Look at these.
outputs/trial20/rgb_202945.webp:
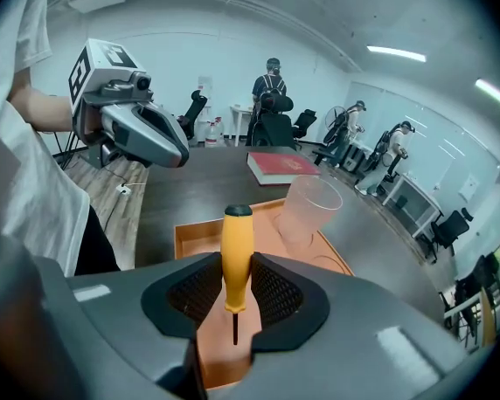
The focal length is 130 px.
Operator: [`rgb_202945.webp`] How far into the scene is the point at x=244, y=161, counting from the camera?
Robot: 55 centimeters
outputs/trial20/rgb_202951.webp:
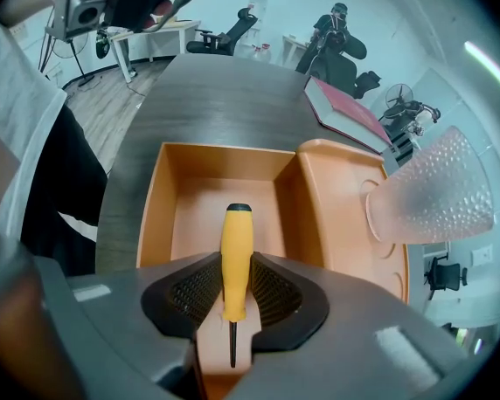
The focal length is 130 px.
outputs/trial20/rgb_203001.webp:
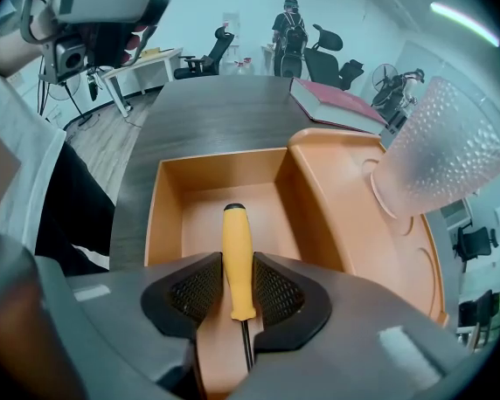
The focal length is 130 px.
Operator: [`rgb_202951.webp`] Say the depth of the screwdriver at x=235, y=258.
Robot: 10 centimeters
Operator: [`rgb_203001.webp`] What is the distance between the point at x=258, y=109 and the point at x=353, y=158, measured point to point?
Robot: 22 centimeters
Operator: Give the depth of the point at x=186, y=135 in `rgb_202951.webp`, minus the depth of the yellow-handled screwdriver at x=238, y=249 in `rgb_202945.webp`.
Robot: 5 centimeters
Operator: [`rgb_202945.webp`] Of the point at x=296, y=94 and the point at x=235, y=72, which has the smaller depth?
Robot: the point at x=235, y=72
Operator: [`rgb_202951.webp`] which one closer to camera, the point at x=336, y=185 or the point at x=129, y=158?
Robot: the point at x=336, y=185
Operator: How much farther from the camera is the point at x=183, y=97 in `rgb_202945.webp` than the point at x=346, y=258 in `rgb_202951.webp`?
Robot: 172 centimeters
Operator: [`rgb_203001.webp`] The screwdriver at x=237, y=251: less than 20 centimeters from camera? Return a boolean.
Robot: true
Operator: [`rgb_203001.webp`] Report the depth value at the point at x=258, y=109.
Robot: 24 centimeters
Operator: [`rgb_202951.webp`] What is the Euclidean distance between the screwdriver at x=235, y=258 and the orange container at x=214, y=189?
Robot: 7 centimeters
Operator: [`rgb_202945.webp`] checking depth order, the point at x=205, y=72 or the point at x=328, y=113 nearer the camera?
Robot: the point at x=205, y=72
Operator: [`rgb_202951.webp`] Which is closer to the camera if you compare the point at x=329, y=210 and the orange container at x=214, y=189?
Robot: the point at x=329, y=210
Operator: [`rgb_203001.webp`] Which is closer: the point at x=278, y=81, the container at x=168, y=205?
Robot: the container at x=168, y=205
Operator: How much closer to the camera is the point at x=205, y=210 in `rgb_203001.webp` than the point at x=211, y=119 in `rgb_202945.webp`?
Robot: 213 centimeters
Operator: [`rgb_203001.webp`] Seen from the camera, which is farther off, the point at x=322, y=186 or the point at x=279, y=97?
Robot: the point at x=279, y=97
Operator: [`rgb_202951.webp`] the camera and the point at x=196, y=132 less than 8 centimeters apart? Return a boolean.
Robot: false
